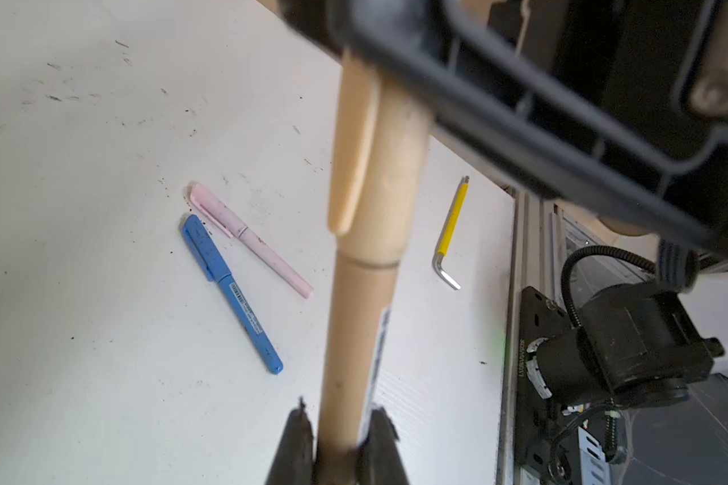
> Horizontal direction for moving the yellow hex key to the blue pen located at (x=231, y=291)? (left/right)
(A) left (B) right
(A)
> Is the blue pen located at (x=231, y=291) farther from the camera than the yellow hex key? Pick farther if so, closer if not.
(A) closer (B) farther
(A)
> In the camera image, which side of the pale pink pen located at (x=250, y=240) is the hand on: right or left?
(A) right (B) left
(A)
